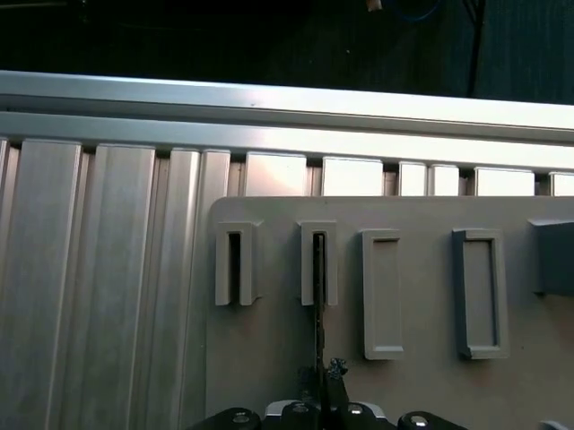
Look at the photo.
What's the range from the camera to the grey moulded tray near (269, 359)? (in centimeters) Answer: 17 cm
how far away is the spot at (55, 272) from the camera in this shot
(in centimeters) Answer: 17 cm
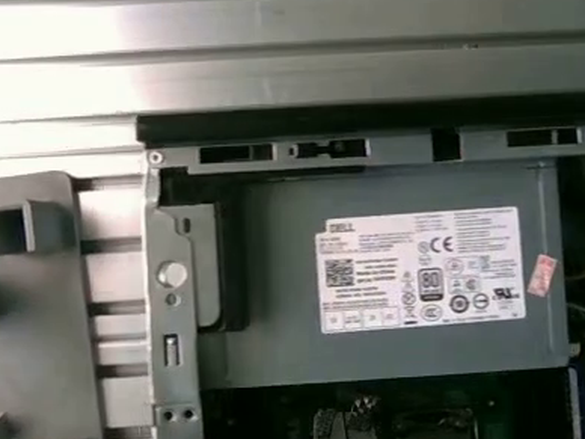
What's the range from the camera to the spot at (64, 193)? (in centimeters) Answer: 38 cm
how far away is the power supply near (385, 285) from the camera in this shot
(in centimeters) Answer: 22 cm
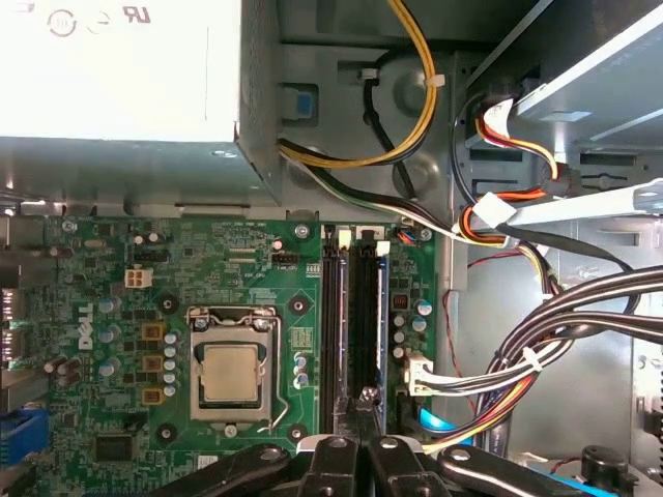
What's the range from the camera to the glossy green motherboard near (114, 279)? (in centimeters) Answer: 23 cm
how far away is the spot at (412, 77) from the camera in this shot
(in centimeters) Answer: 25 cm
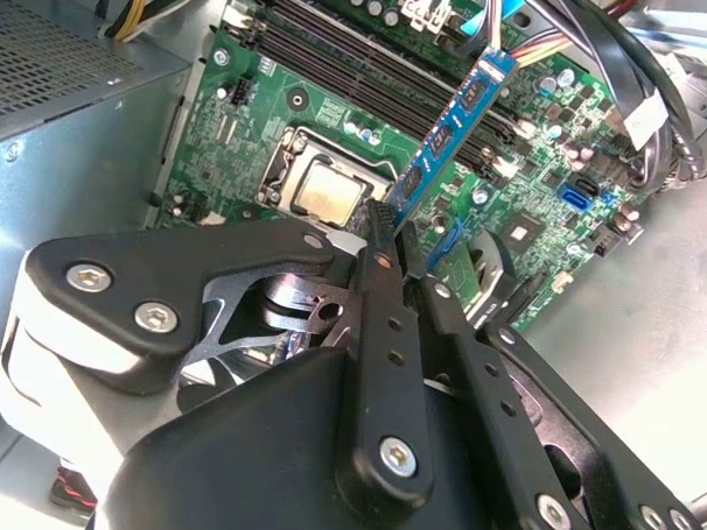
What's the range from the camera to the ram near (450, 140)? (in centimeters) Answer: 16 cm
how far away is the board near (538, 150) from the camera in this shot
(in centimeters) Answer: 25 cm
